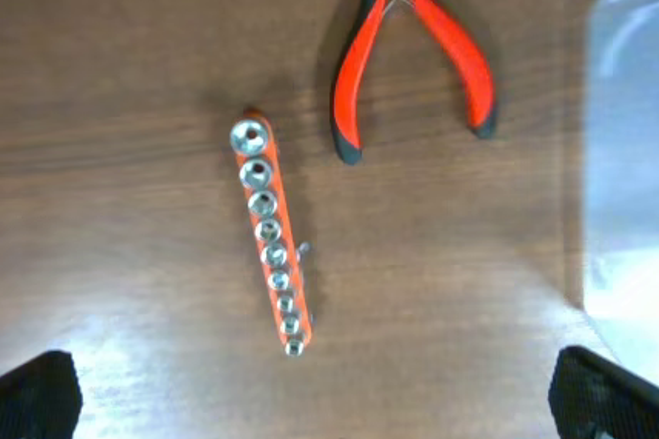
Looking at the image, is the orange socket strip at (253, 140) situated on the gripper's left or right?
Left

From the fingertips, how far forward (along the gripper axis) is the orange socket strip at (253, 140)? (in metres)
~0.14 metres

